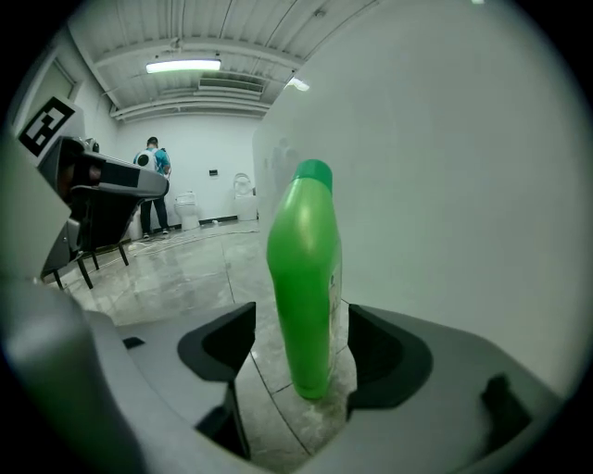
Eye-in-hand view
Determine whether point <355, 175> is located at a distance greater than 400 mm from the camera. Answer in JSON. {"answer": false}
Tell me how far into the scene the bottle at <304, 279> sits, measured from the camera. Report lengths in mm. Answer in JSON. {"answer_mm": 89}
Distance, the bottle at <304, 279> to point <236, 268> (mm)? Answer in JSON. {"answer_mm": 456}
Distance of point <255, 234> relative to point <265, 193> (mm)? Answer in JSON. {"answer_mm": 581}
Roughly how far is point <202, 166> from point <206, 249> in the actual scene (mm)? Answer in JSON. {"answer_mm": 2762}
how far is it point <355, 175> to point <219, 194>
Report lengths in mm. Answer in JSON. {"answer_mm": 3253}
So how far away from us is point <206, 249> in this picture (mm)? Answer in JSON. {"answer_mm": 747}
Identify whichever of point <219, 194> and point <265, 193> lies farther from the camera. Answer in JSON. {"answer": "point <219, 194>"}
